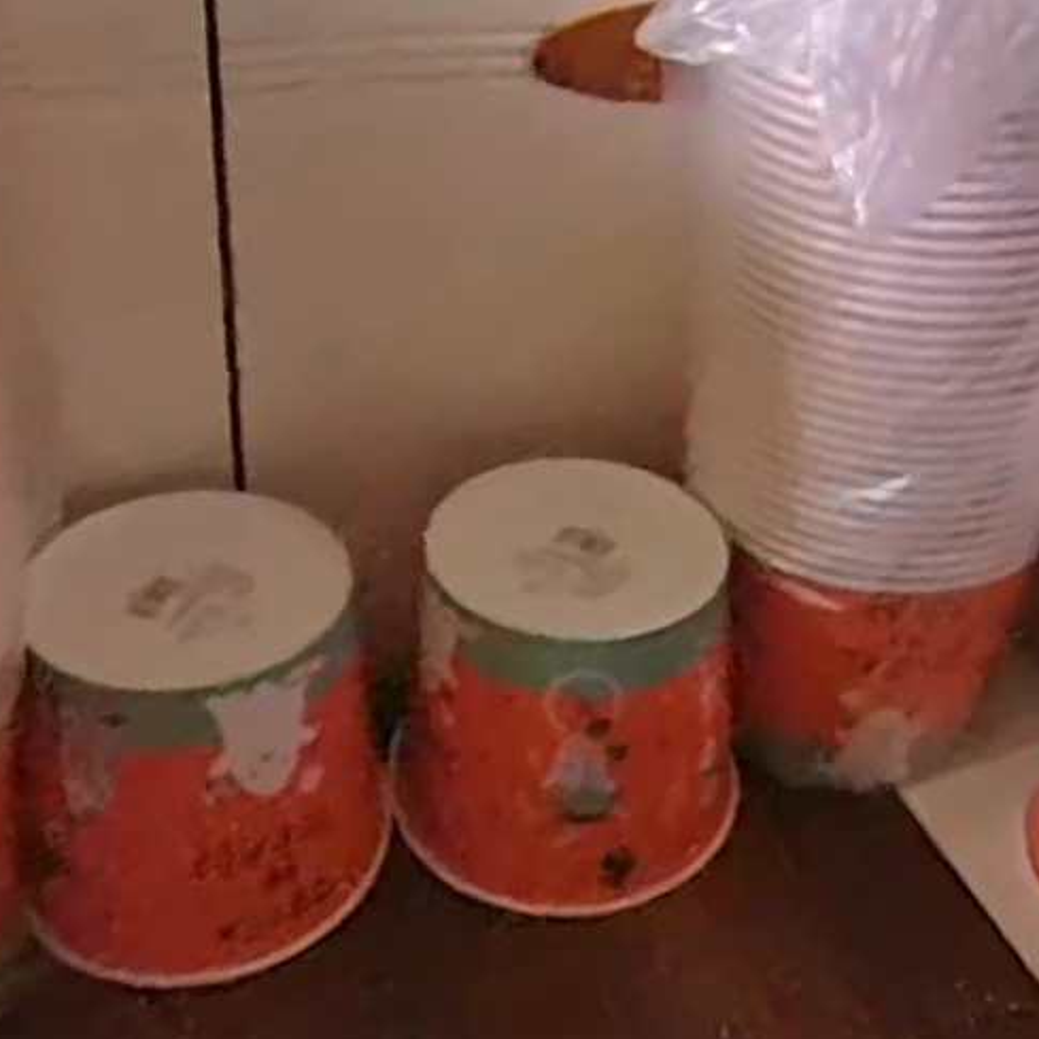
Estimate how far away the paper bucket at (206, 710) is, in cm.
62.3
